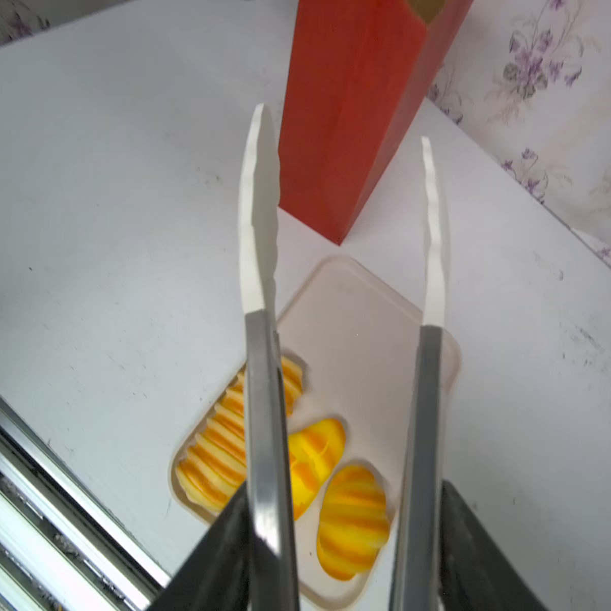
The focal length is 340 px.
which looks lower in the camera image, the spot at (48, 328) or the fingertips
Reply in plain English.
In the camera image, the fingertips appear lower than the spot at (48, 328).
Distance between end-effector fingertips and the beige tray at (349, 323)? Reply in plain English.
Straight-line range from the fingertips to the beige tray at (349, 323): 33.7 cm.
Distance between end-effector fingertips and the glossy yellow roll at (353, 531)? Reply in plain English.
Straight-line range from the fingertips to the glossy yellow roll at (353, 531): 26.1 cm.
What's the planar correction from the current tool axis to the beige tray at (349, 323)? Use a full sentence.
The in-plane displacement from the gripper axis to the beige tray at (349, 323) amounts to 0.9 cm to the right and 12.5 cm down.
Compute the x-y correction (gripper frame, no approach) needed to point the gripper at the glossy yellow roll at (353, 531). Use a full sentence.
Aligning the claw with the glossy yellow roll at (353, 531) in the end effector's frame takes 1.0 cm to the right and 22.5 cm down.
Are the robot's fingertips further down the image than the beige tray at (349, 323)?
Yes.
